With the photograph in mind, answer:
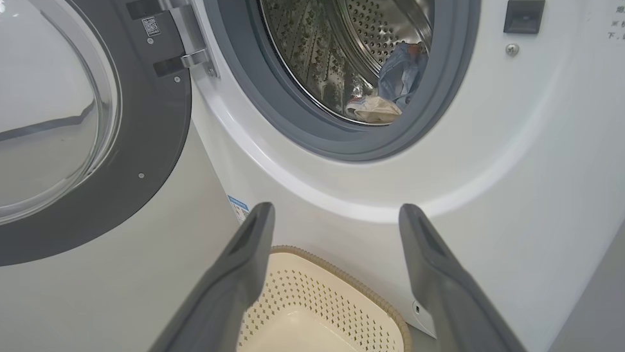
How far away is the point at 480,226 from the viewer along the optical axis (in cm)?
29.4

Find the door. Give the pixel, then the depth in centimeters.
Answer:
(12, 110), 35.7 centimeters

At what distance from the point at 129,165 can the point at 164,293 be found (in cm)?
33.4

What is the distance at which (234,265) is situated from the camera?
8.1cm

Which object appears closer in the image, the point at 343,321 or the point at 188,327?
the point at 188,327

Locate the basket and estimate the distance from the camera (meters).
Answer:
[328, 300], 0.504 meters

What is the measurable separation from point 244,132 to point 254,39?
0.455 ft

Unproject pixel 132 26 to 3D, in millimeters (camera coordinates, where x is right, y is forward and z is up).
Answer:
(-221, 396, 184)

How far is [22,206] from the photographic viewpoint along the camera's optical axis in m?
0.408

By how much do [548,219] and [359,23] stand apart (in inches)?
22.56

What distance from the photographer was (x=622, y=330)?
1.407 ft

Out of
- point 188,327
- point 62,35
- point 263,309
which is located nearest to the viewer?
point 188,327

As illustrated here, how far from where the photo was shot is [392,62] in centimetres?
46.0

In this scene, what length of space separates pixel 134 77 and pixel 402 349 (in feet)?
1.564

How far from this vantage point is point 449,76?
0.256 m

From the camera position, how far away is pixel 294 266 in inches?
20.32

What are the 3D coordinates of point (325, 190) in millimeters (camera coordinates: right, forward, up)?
(18, 455, -21)

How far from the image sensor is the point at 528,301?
30.2 centimetres
